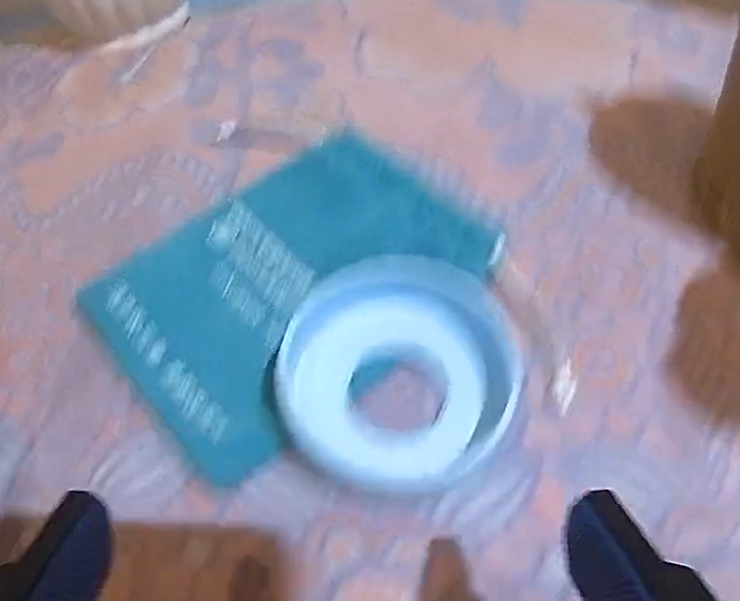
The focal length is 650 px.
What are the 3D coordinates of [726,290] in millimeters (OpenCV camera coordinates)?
(129, -4, 211)

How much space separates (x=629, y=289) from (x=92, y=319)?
0.183 meters

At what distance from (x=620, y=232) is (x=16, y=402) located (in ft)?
0.735

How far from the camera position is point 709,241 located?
22.6cm

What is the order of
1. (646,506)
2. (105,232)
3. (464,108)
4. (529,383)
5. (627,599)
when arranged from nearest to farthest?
(627,599) < (646,506) < (529,383) < (105,232) < (464,108)

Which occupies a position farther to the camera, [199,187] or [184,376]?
[199,187]

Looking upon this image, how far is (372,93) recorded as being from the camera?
0.958 ft

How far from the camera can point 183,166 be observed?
0.267 meters

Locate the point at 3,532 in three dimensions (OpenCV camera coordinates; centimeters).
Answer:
(-11.1, 7.1, 16.8)

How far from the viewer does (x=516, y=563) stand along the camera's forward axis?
16.1 centimetres

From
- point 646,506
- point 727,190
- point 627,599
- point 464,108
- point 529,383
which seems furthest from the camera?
point 464,108

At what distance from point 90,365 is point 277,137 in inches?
5.04

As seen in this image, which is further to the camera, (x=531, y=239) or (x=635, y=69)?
(x=635, y=69)

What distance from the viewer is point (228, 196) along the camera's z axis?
25.4 cm

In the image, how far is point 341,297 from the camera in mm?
198

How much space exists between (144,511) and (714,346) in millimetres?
187

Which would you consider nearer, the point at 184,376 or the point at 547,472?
the point at 547,472

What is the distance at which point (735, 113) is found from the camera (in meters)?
0.201

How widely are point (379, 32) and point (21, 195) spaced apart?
0.197 metres

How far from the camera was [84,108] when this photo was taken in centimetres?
30.5

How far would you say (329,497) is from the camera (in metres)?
0.176

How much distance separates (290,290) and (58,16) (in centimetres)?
24.9

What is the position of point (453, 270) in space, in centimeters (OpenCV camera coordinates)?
(2.7, -1.0, 21.2)
